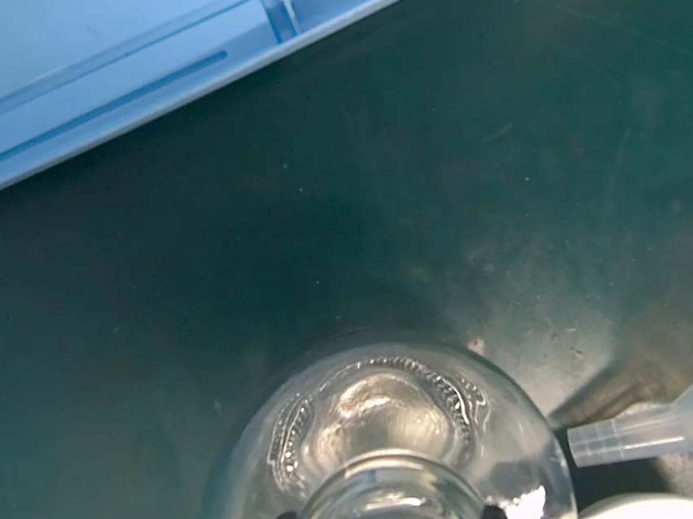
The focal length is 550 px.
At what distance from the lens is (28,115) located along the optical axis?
144 mm

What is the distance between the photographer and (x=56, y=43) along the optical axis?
0.14 m

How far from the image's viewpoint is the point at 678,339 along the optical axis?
0.16 m

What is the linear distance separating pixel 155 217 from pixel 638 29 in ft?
0.47

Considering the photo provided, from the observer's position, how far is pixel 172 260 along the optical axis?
0.15 meters

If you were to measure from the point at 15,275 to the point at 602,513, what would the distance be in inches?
6.59

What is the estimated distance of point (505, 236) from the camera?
153 millimetres

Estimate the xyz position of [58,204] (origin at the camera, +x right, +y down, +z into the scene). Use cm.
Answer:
(-7.7, -1.4, 15.3)

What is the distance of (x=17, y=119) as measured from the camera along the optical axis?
0.472 feet

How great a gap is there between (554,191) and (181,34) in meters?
0.11

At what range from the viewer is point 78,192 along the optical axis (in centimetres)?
15.2

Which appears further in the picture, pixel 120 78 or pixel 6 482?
pixel 6 482

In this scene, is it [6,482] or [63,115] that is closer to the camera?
[63,115]

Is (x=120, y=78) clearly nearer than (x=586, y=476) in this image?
Yes

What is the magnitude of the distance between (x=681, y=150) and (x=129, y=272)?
0.16 metres

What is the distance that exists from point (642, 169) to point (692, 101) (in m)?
0.02

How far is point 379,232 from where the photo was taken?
153mm

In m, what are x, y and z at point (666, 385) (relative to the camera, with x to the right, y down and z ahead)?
(0.095, 0.034, 0.159)

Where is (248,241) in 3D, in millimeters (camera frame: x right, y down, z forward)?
(-26, -5, 154)

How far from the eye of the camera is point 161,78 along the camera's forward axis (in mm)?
142

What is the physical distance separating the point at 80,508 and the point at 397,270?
0.11 meters
